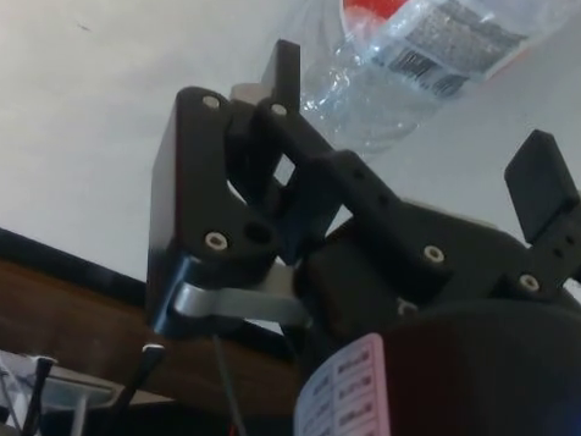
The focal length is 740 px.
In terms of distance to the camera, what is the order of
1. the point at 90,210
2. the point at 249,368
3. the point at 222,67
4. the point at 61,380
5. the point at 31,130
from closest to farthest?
the point at 222,67 < the point at 31,130 < the point at 90,210 < the point at 249,368 < the point at 61,380

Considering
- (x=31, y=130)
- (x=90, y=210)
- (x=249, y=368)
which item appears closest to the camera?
(x=31, y=130)

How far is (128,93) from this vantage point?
406 millimetres

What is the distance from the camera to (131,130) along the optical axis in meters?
0.441

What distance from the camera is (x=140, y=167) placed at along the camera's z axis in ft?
1.582

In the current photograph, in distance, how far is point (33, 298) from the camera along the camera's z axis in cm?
90.5

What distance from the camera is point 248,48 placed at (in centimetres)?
35.6

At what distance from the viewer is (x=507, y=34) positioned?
0.233 metres

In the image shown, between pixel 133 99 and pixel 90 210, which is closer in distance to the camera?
pixel 133 99

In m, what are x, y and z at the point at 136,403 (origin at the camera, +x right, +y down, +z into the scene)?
(-0.314, 0.378, 1.544)

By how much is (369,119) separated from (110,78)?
16.9 centimetres

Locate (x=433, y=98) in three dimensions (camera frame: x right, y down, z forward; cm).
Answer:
(5.2, -4.4, 26.8)

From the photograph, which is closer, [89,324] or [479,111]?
[479,111]

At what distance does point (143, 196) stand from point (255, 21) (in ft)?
0.709

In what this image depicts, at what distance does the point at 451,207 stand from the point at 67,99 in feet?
0.788

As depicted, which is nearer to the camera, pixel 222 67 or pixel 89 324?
pixel 222 67

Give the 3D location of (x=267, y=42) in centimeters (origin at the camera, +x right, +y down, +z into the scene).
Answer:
(-1.1, -8.3, 35.0)

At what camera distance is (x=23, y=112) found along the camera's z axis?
439 mm

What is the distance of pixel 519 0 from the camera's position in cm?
22.2

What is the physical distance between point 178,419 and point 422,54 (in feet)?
4.535

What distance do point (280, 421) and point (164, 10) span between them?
1144 millimetres

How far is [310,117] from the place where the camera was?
29.6 cm

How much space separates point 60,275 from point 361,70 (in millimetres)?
658
